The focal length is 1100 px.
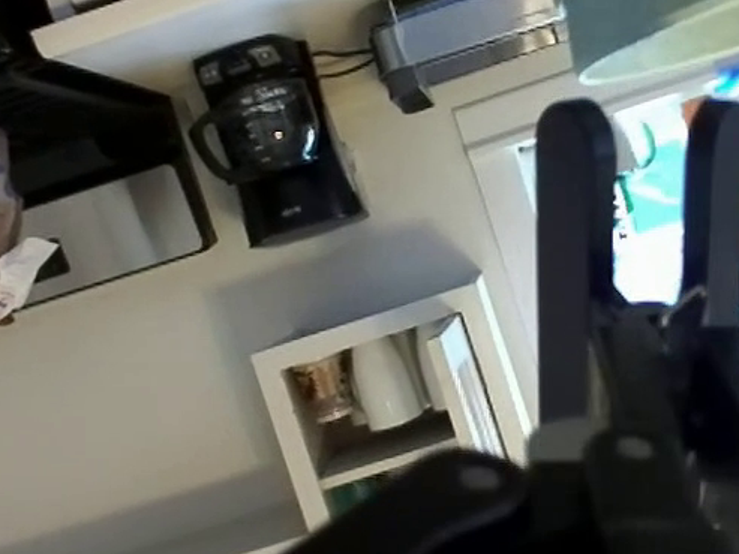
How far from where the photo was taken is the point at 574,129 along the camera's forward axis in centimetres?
18.5

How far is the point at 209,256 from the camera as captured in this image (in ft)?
7.445

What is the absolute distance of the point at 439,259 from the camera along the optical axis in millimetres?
2189

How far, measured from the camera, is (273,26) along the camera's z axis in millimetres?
1831

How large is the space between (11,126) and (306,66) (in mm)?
519

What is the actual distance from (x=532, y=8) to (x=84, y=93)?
0.723 meters

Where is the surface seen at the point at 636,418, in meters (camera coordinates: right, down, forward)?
(0.033, 0.017, 0.131)

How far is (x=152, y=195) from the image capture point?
2226 mm

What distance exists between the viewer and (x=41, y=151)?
211.4 centimetres

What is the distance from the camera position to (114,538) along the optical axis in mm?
2331

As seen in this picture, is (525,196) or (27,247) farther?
(525,196)

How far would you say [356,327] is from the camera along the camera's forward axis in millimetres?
1909

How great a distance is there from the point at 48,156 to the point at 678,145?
3.959 feet

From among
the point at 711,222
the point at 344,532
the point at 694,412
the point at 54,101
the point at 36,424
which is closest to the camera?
the point at 344,532

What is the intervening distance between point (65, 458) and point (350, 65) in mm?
999

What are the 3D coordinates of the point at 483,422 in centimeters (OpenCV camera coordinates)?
(20.4, 25.9, 193.9)

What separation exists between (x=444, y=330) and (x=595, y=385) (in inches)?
67.91

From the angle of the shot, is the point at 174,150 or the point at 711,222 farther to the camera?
the point at 174,150

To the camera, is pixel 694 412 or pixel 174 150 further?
pixel 174 150

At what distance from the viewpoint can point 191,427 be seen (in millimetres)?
2292

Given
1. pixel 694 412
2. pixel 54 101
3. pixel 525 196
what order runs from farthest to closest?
pixel 525 196
pixel 54 101
pixel 694 412

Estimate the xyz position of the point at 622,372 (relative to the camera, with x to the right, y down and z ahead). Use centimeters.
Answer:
(3.4, 1.3, 14.7)

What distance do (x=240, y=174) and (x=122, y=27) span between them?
457 millimetres
